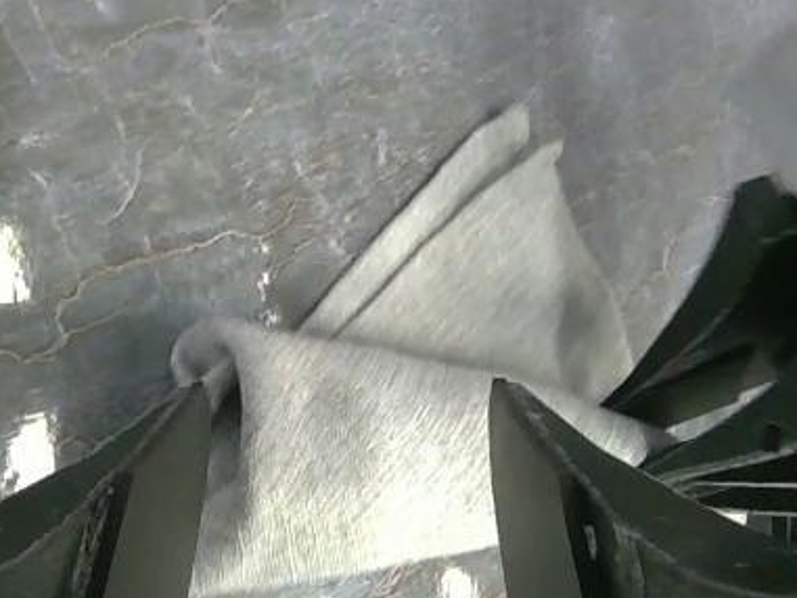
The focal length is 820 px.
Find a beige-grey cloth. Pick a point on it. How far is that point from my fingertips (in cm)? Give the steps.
Where the fingertips would meet: pixel (347, 404), depth ≈ 14.9 cm
Beige-grey cloth: pixel (360, 471), depth ≈ 20.7 cm
Forward = object depth - fingertip depth = 20.7 - 14.9 = 5.8 cm
Right of the fingertips ≈ 0.3 cm
Down from the fingertips ≈ 2.4 cm
Distance = √(forward² + right² + down²) = √(5.8² + 0.3² + 2.4²) = 6.3 cm
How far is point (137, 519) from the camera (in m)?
0.100
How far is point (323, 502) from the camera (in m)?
0.201
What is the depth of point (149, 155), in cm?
18.6
